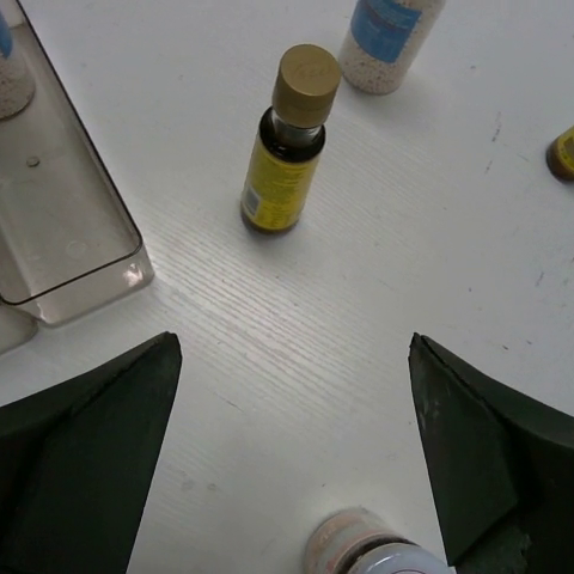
For this photo, is the white-lidded jar at [389, 30] or the bottle at [291, 138] closer to the camera? -> The bottle
Find the real distance, not the image one, between the white-lidded jar at [389, 30] and the bottle at [291, 138]. -> Around 15.6 centimeters
In the real world, how wide is the bottle at [291, 138]? -> Around 3.6 centimeters
